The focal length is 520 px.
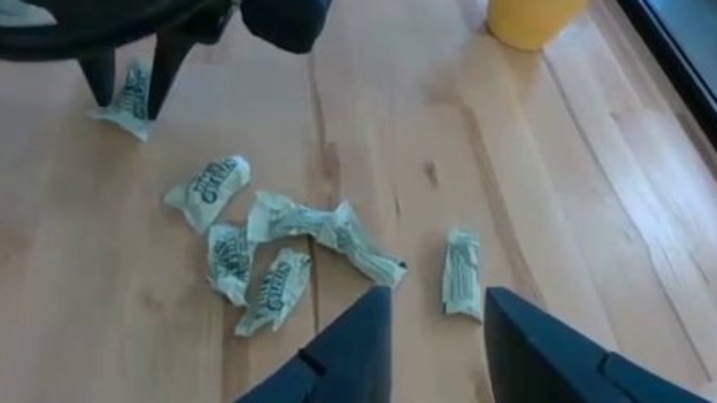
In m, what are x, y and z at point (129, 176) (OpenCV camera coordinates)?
(-0.123, -0.013, 0.294)

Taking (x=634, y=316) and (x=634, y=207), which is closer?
(x=634, y=316)

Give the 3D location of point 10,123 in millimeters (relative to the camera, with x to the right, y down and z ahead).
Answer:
(-187, -42, 300)

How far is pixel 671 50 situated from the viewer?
1.637ft

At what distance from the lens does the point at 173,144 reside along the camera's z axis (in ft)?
1.030

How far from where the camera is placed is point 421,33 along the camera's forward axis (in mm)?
442

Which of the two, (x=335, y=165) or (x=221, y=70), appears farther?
(x=221, y=70)

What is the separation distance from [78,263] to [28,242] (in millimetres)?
25

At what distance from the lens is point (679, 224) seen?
365 millimetres

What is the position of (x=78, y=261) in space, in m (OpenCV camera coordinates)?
(-0.132, 0.029, 0.258)

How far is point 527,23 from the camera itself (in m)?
0.438

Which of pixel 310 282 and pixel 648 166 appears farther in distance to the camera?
pixel 648 166

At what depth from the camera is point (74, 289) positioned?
25.0 cm

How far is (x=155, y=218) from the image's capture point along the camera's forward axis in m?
0.281

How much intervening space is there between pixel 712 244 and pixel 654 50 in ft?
0.799

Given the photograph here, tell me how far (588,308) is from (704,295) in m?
0.096

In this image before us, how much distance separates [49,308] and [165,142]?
112mm

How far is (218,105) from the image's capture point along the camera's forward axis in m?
0.341

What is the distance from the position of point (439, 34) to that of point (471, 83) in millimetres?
61

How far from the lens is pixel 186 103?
336 mm

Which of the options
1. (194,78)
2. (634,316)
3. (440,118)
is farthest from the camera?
(440,118)

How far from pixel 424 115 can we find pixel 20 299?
10.32 inches

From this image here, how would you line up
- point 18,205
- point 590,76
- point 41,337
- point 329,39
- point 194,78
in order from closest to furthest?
point 41,337, point 18,205, point 194,78, point 329,39, point 590,76
